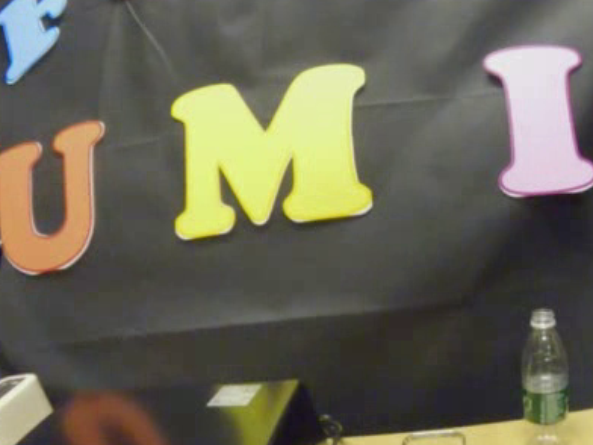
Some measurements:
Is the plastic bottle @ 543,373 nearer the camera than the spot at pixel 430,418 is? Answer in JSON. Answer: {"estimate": true}
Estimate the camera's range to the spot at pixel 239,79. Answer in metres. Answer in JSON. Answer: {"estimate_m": 0.877}
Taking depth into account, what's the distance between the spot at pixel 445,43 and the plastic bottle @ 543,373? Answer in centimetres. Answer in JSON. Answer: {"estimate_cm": 64.8}
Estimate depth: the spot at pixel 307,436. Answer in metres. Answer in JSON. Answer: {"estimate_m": 0.474}
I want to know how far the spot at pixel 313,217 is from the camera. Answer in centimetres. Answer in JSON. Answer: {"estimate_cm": 83.3}
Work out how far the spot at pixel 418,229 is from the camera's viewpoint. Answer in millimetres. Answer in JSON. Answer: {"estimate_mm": 774}
